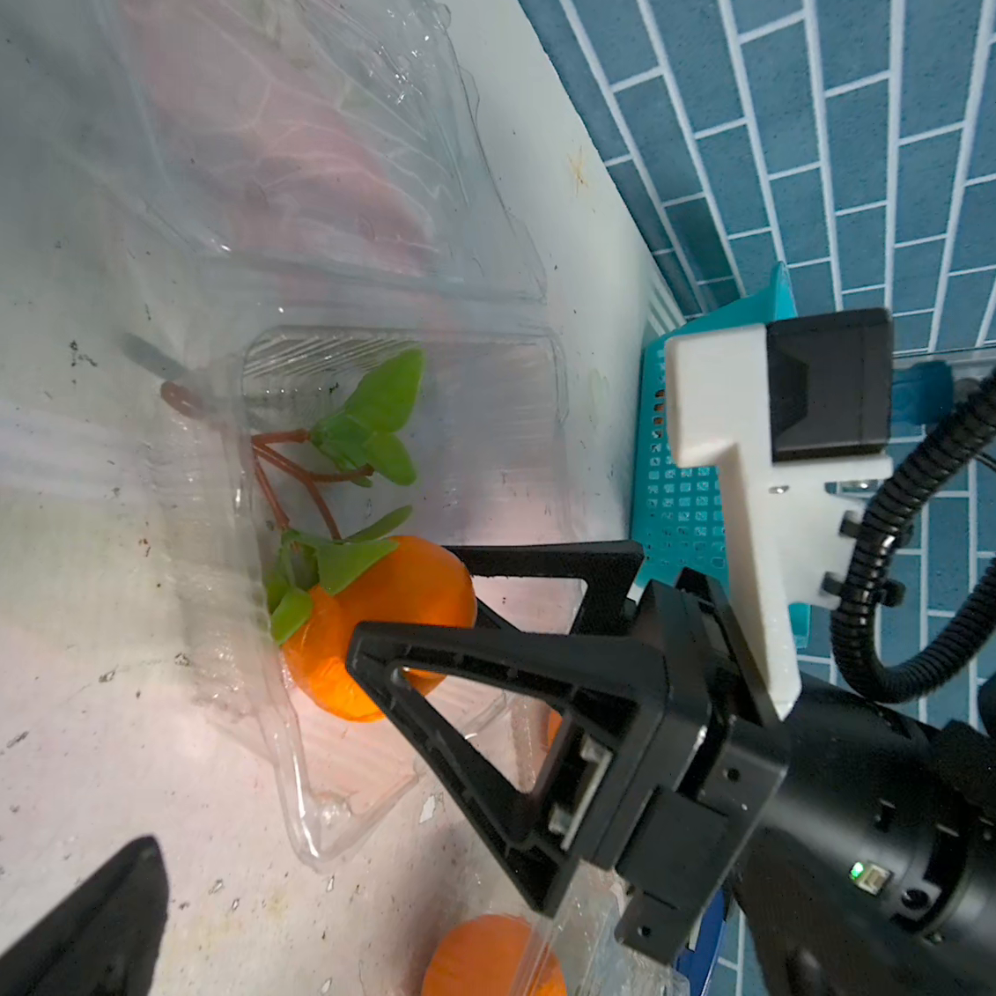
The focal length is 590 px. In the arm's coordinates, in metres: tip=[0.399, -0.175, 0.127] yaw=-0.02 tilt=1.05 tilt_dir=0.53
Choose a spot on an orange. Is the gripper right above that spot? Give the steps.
Orange: pixel (419, 590)
Spot straight below the gripper: (106, 708)
Error right in the picture ≈ 0.064 m
Error up in the picture ≈ 0.026 m
Picture right, in the arm's axes = (cos(yaw), sin(yaw)) = (cos(-0.02), sin(-0.02)) = (1.000, -0.020)
Picture up, in the arm's axes = (-sin(yaw), cos(yaw)) = (0.020, 1.000)
Move = error right × picture right + error up × picture up = 0.064 × (1.000, -0.020) + 0.026 × (0.020, 1.000) = (0.065, 0.025) m
Target = tip + move = (0.399, -0.175) + (0.065, 0.025) = (0.464, -0.150) m
Distance to move = √(0.065² + 0.025²) = 0.070 m
Lined up (within 0.02 m)? 0.070 ≥ 0.02, so no
